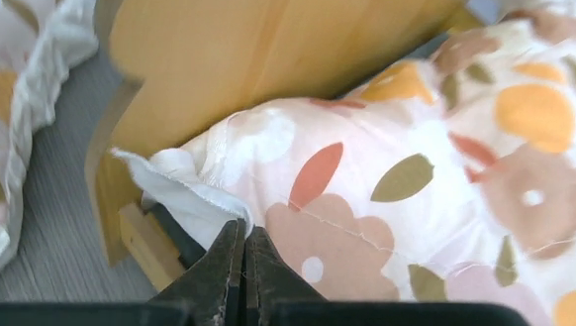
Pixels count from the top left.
Q1. The surface at <87, 112> farther than the surface at <105, 133> by?
A1. 19.2 cm

Q2. Which of these is closer to the viewer: the headboard near <276, 35> or the surface at <42, 324>?
A2. the surface at <42, 324>

Q3. camera to the surface at <477, 80> distance pls
A3. 30.2 cm

Q4. Out of the surface at <51, 164> and the surface at <348, 240>, which one is the farther away?
A4. the surface at <51, 164>

